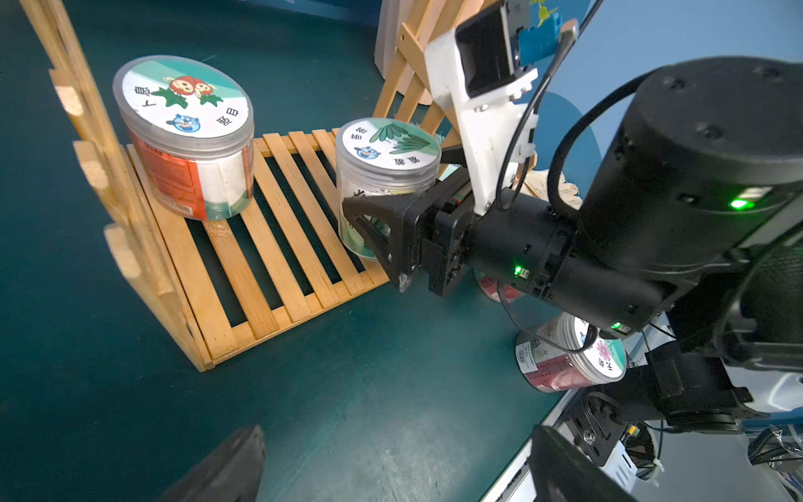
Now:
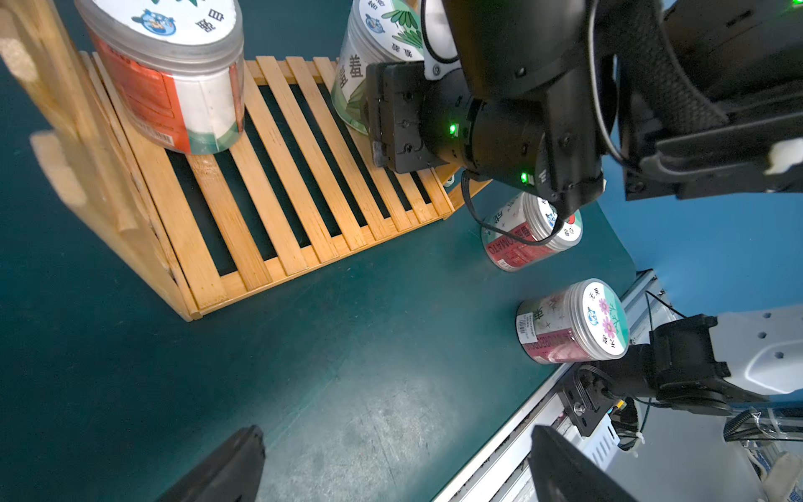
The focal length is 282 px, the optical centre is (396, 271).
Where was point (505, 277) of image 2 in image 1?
[500, 309]
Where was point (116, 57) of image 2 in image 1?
[151, 150]
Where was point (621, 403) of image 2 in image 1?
[633, 429]
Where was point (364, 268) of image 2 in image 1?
[365, 310]
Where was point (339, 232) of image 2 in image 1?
[339, 279]
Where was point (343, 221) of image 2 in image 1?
[343, 269]
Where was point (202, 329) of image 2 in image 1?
[214, 378]
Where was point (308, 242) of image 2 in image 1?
[311, 290]
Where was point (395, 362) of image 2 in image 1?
[399, 400]
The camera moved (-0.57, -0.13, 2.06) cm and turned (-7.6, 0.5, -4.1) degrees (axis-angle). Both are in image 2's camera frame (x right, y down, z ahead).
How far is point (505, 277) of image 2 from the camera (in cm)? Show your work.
Match in image 1: (500, 309)
Lens distortion: small
With the camera's turn undone = (500, 309) rotated by (7.6, -0.5, 4.1) degrees = (495, 278)
Disparity in x = 495 - 505 = -10 px
Pixels from centre = 495 - 396 = 99 px
Depth = (focal length × move right - pixels from centre × move ahead) / disparity = (282 × (-0.57) - 99 × 2.06) / (-10) = (-160.74 - 203.94) / (-10) = -364.68 / (-10) = 36.5 cm
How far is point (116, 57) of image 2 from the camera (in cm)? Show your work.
Match in image 1: (151, 150)
Lens distortion: small, but non-square pixels can throw off triangulation
Depth ≈ 15.7 cm
